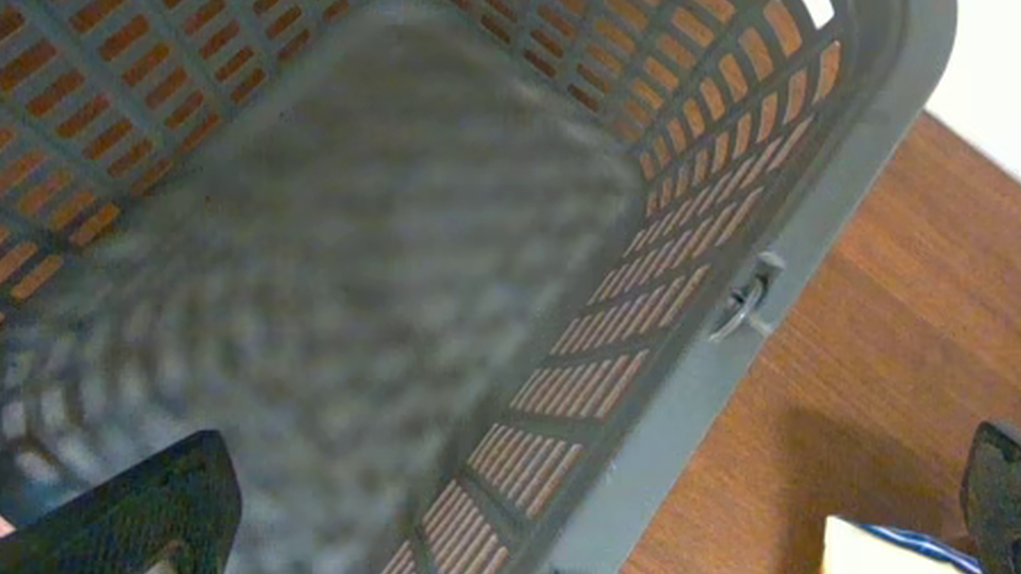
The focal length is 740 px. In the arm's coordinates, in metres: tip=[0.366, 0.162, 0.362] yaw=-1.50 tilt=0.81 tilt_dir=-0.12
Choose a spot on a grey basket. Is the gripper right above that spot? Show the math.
Grey basket: at (545, 23)
Where the gripper would land: (484, 461)
Gap right in the image ~ 0.022 m
Gap up in the image ~ 0.251 m
Image right, in the arm's axes = (cos(yaw), sin(yaw)) = (cos(-1.50), sin(-1.50)) = (0.071, -0.997)
Image up, in the arm's axes = (-sin(yaw), cos(yaw)) = (0.997, 0.071)
Move = gap right * image right + gap up * image up = 0.022 * (0.071, -0.997) + 0.251 * (0.997, 0.071) = (0.252, -0.004) m
Goal = tip + move = (0.366, 0.162) + (0.252, -0.004) = (0.618, 0.158) m
Distance to move = sqrt(0.252**2 + (-0.004)**2) = 0.252 m
Lined up (within 0.02 m)? 0.252 >= 0.02, so no
